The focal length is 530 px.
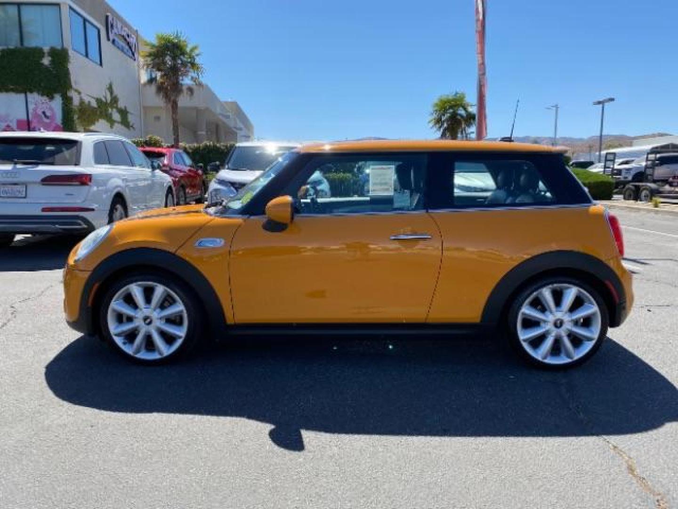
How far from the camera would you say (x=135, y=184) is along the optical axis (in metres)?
8.74

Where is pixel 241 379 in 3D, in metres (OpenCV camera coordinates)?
(-0.65, 0.83, 3.55)

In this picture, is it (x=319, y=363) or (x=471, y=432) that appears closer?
(x=471, y=432)

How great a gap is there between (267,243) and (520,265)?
1677mm

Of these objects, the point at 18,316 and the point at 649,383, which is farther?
the point at 18,316

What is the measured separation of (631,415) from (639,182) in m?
23.4

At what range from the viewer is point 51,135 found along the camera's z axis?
7.16m

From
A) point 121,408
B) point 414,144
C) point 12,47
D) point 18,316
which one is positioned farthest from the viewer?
point 12,47

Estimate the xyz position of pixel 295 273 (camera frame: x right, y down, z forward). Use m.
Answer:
(-0.28, 0.13, 3.51)

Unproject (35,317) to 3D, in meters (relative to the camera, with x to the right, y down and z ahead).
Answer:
(-2.74, 0.57, 4.82)

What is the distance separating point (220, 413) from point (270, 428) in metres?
0.35

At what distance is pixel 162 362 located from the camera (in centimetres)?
370

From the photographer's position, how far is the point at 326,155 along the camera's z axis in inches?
145

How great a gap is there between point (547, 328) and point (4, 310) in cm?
478

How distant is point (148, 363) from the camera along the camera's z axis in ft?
12.1

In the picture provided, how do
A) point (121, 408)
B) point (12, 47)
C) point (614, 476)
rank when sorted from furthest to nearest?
point (12, 47), point (121, 408), point (614, 476)

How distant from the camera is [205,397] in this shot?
3303 millimetres

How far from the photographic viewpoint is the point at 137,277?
142 inches

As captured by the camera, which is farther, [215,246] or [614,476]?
[215,246]

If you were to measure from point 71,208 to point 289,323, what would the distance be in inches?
190

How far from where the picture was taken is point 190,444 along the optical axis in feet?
9.15

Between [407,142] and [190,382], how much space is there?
2200mm

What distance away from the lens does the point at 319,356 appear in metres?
3.96
